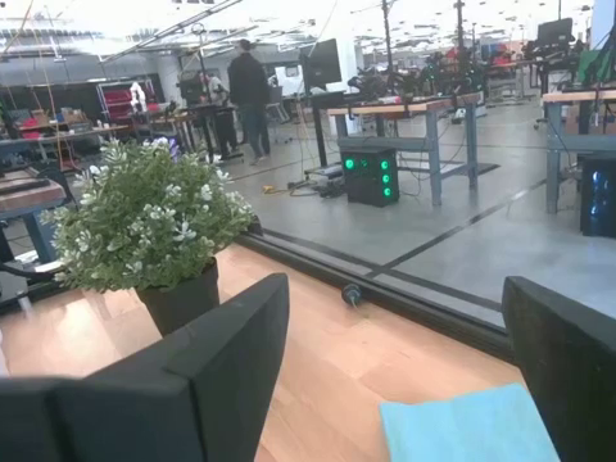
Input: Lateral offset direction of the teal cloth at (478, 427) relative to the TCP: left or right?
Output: right
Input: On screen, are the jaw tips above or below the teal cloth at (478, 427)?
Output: above
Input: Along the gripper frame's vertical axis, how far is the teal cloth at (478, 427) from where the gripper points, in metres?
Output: 0.173 m down
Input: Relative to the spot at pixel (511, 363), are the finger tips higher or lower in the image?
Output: higher
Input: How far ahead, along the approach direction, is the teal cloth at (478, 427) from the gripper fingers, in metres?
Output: about 0.125 m
